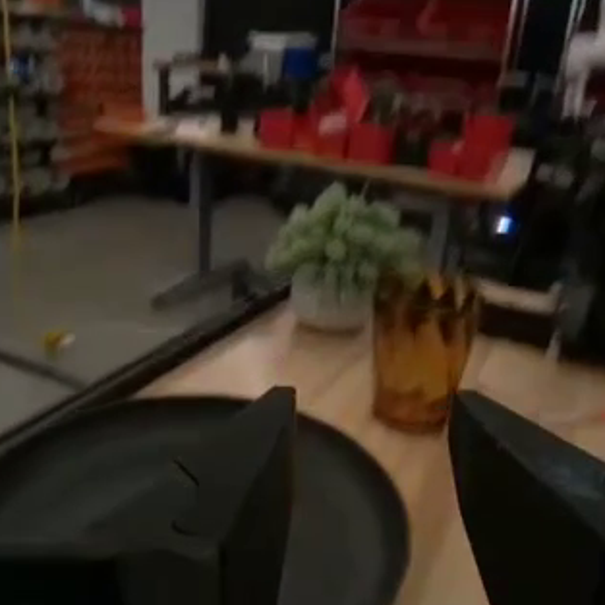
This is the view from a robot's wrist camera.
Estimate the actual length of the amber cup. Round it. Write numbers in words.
five inches

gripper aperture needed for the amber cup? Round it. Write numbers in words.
three inches

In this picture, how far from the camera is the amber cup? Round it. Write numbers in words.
eighteen inches

